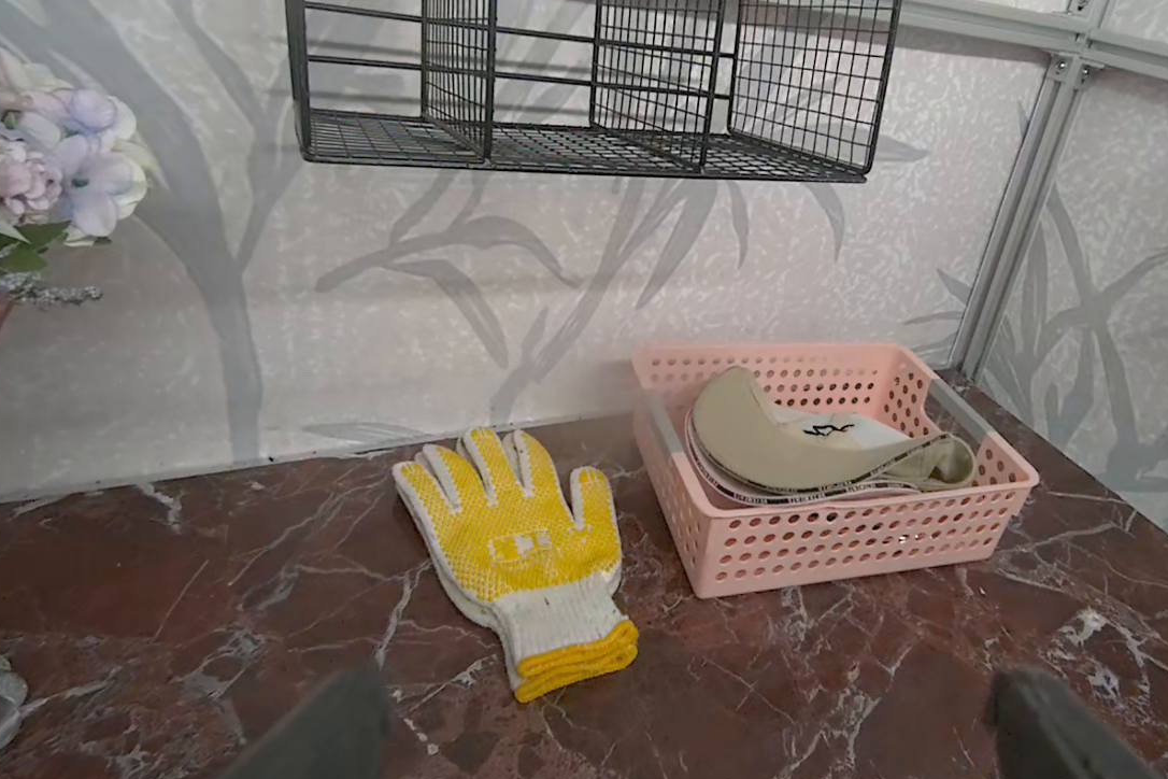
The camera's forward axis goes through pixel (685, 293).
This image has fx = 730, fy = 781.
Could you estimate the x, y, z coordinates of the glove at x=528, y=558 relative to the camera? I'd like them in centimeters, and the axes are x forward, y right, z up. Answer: (50.9, -11.0, -17.2)
